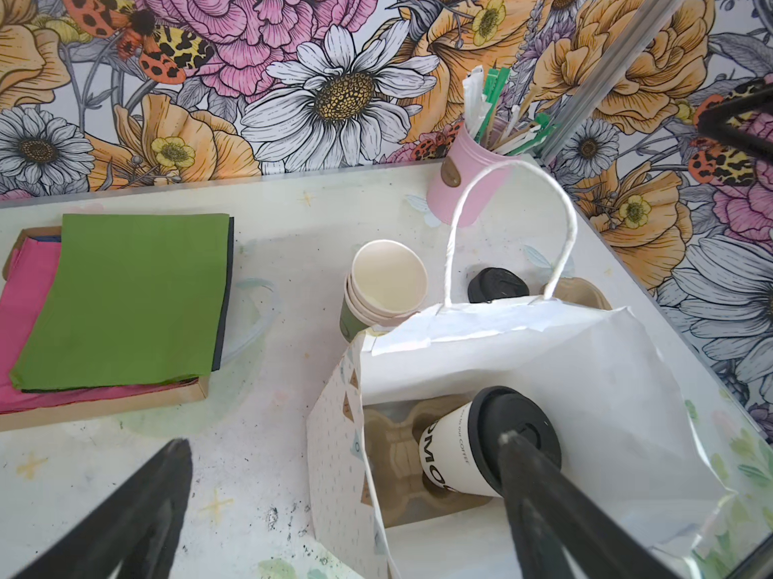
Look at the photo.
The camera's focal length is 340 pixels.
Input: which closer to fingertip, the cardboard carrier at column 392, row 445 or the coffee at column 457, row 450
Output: the coffee
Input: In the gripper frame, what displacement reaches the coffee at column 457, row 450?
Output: right by 10.1 cm, then down by 18.8 cm, then forward by 14.0 cm
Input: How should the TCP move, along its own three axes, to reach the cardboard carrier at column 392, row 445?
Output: right by 5.3 cm, then down by 25.0 cm, then forward by 19.2 cm
